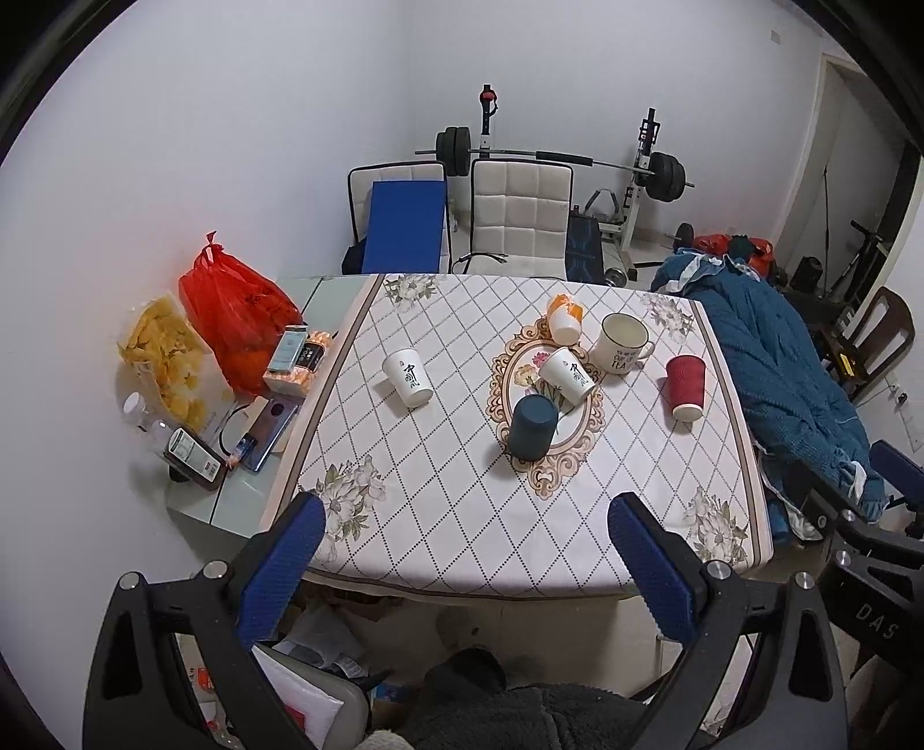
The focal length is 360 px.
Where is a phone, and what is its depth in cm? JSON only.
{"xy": [267, 426], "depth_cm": 59.0}
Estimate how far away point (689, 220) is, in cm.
207.2
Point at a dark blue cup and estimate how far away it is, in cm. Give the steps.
Position in the image: (533, 426)
Edge pixels: (510, 424), (554, 433)
Size in the image = √((554 - 510)² + (433 - 424)²) = 45 px
Real size ≈ 6.5 cm
Depth = focal length × real size / size in the image = 360 × 6.5 / 45 = 52.0 cm
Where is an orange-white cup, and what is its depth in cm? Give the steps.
Position in the image: (563, 319)
Edge pixels: (545, 317), (582, 322)
Size in the image = √((582 - 545)² + (322 - 317)²) = 37 px
Real size ≈ 7.3 cm
Depth = focal length × real size / size in the image = 360 × 7.3 / 37 = 71.0 cm
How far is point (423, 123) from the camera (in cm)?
178.9
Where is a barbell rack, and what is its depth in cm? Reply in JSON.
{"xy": [635, 173], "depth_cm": 169.9}
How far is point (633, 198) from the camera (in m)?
1.84
